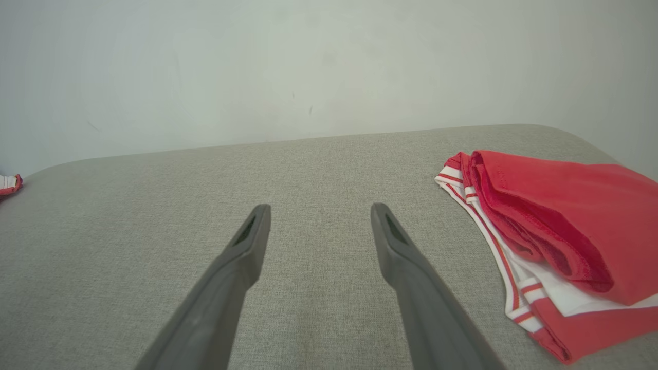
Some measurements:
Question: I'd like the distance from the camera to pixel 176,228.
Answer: 254mm

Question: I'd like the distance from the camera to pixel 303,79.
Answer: 500mm

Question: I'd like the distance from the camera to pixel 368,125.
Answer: 544mm

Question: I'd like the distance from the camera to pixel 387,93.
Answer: 502mm

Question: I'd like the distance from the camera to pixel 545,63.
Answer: 440mm

